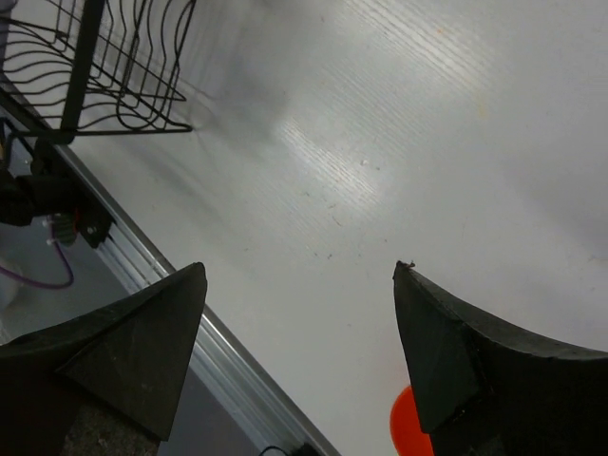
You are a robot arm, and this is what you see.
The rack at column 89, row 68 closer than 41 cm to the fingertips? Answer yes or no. yes
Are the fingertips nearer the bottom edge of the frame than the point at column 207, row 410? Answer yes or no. No.
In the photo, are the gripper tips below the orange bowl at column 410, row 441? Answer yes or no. No.
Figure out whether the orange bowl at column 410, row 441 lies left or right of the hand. Pretty sure it's right.
